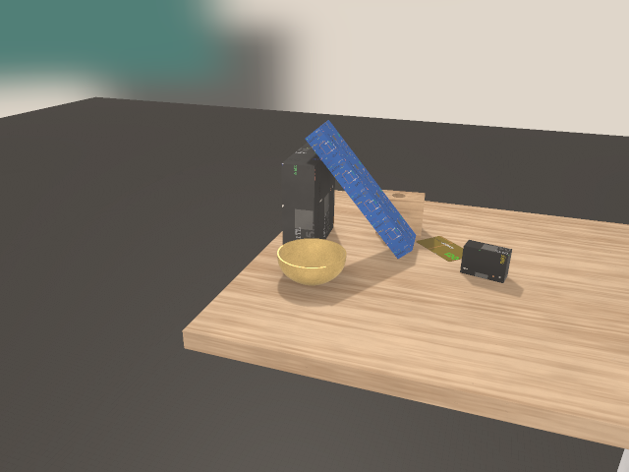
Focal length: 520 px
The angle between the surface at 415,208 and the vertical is 0°.
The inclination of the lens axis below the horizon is 24°.
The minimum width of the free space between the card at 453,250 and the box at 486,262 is 2.1 centimeters.
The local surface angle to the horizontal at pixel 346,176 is 90°.
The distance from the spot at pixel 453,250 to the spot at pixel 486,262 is 10.1 centimeters.
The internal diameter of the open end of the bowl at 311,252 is 9.6 centimeters.
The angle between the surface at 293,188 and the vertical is 0°.
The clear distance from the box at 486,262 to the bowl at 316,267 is 17.3 centimeters.
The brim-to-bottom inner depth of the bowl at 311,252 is 3.7 centimeters.
